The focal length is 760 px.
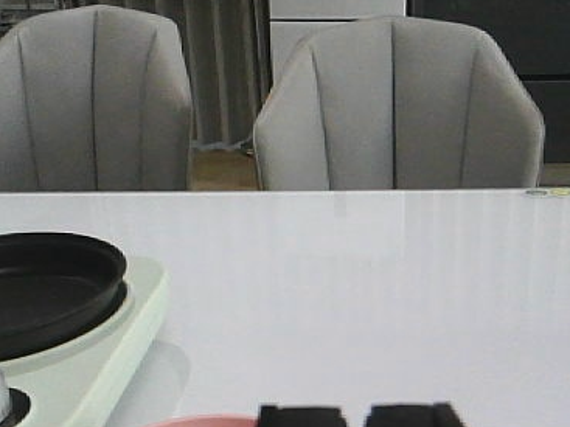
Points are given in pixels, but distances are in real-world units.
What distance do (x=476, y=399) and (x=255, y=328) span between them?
18.9cm

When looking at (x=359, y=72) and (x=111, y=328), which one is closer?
(x=111, y=328)

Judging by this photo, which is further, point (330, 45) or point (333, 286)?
point (330, 45)

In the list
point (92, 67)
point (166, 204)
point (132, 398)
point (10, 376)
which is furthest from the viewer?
point (92, 67)

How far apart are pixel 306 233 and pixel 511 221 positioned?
22.7 cm

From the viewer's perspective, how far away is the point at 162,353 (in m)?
0.57

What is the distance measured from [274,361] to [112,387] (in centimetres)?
14.3

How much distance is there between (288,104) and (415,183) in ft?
0.86

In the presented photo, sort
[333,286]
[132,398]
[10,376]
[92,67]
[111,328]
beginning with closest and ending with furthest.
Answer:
[10,376], [111,328], [132,398], [333,286], [92,67]

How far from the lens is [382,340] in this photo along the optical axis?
0.57 m

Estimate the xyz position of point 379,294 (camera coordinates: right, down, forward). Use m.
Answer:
(0.082, 0.070, 0.649)

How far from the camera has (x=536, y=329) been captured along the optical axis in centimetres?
57.2

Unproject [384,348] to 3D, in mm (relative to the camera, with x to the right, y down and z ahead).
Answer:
(74, 100, 556)

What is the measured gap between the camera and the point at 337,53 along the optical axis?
131.4 centimetres

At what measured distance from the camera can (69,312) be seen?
0.47 m

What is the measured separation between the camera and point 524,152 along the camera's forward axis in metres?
1.17

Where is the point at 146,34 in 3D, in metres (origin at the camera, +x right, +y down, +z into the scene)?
(-0.269, -0.350, 1.559)

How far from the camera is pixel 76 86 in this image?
1606 mm

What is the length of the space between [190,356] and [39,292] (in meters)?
0.11

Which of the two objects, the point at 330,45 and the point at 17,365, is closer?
the point at 17,365

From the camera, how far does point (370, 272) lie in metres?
0.69

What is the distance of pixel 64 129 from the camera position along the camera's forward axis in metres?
1.62

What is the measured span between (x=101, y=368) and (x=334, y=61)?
3.163 ft
